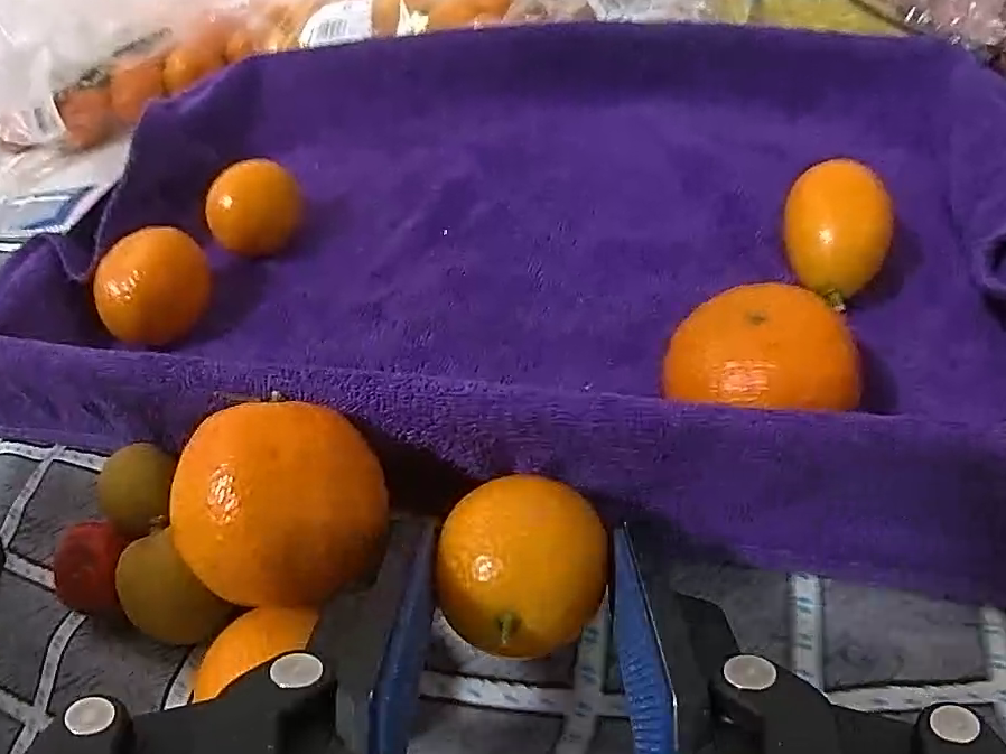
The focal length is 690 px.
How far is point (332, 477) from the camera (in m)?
0.116
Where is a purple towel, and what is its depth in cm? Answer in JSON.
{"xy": [524, 202], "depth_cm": 23.0}
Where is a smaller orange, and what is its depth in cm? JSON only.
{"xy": [151, 284], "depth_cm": 19.0}
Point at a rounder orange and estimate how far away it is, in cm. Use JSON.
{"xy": [519, 551], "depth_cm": 10.5}
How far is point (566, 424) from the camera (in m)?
0.124
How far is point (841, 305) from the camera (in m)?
0.170
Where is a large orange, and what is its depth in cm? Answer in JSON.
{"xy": [276, 505], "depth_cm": 10.9}
